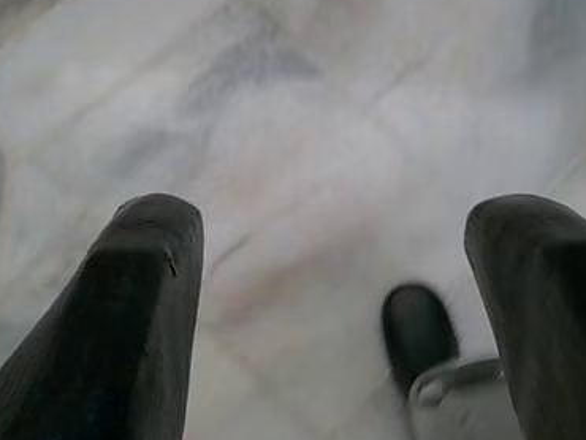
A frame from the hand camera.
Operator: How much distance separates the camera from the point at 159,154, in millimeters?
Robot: 665 millimeters
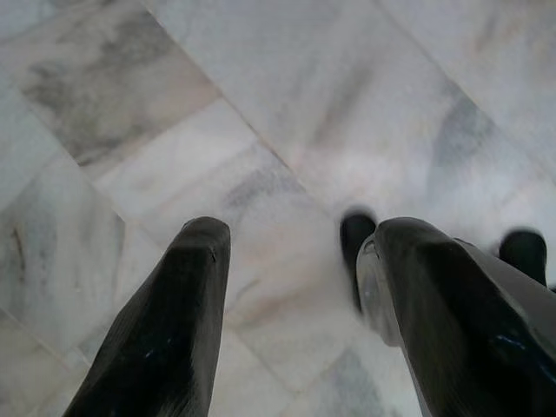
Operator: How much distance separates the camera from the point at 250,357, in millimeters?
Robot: 647 millimeters
